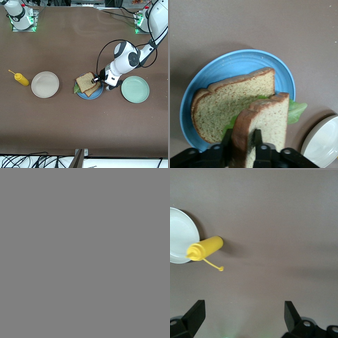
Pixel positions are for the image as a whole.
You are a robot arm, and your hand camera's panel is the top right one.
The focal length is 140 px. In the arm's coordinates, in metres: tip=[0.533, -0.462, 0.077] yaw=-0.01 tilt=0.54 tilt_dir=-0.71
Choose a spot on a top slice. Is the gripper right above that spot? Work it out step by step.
Top slice: at (265, 129)
Spot straight below the gripper: (229, 110)
Error right in the picture ≈ 0.025 m
Error up in the picture ≈ 0.007 m, after correcting for the viewing angle (in raw pixels, the point is below the landing spot)
Picture right, in the arm's axes = (cos(yaw), sin(yaw)) = (cos(-0.01), sin(-0.01)) = (1.000, -0.010)
Picture up, in the arm's axes = (-sin(yaw), cos(yaw)) = (0.010, 1.000)
Move = error right × picture right + error up × picture up = 0.025 × (1.000, -0.010) + 0.007 × (0.010, 1.000) = (0.025, 0.007) m
Target = tip + move = (0.533, -0.462) + (0.025, 0.007) = (0.558, -0.455) m
Distance to move = √(0.025² + 0.007²) = 0.026 m
Lined up (within 0.02 m)? 0.026 ≥ 0.02, so no
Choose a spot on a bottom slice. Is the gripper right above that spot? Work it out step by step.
Bottom slice: at (227, 105)
Spot straight below the gripper: (229, 110)
Error right in the picture ≈ -0.002 m
Error up in the picture ≈ 0.010 m
Picture right, in the arm's axes = (cos(yaw), sin(yaw)) = (cos(-0.01), sin(-0.01)) = (1.000, -0.010)
Picture up, in the arm's axes = (-sin(yaw), cos(yaw)) = (0.010, 1.000)
Move = error right × picture right + error up × picture up = -0.002 × (1.000, -0.010) + 0.010 × (0.010, 1.000) = (-0.002, 0.010) m
Target = tip + move = (0.533, -0.462) + (-0.002, 0.010) = (0.531, -0.452) m
Distance to move = √((-0.002)² + 0.010²) = 0.010 m
Lined up (within 0.02 m)? 0.010 < 0.02, so yes
